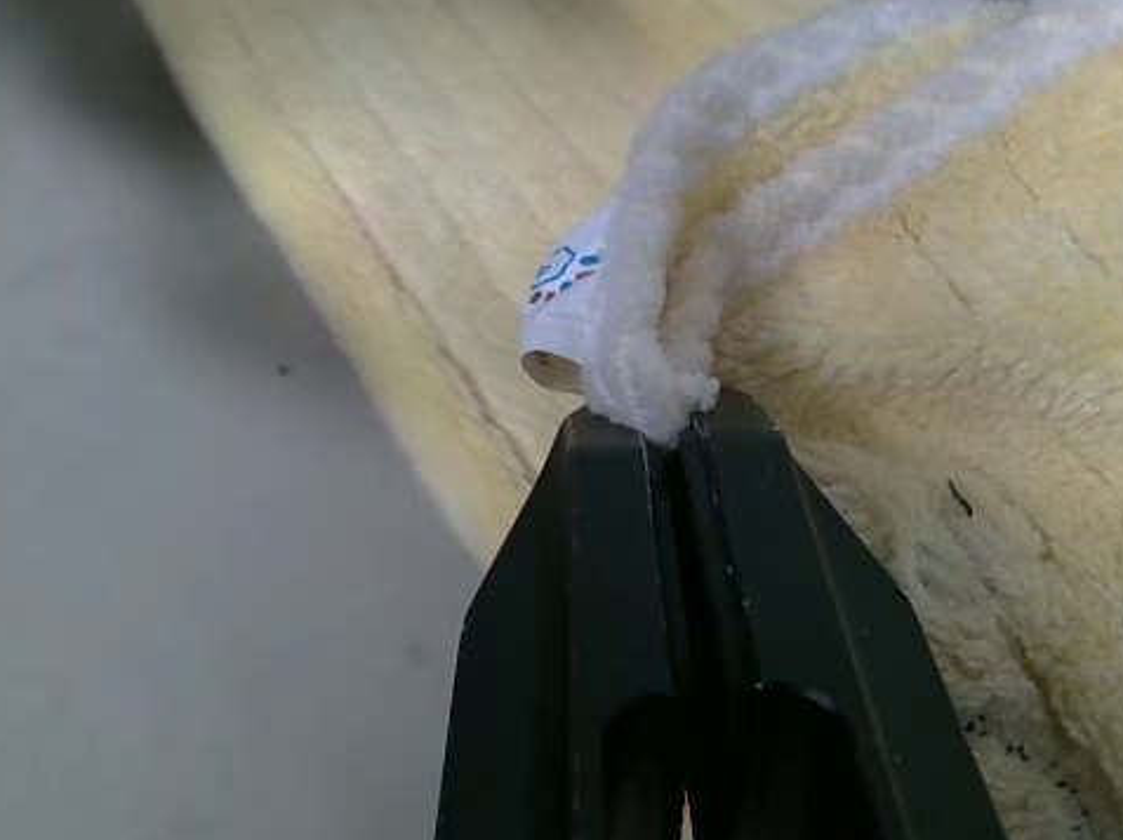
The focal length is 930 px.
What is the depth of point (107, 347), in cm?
16.8
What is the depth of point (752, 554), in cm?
6.6
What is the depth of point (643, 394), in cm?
8.1
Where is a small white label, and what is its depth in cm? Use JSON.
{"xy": [568, 276], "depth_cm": 9.2}
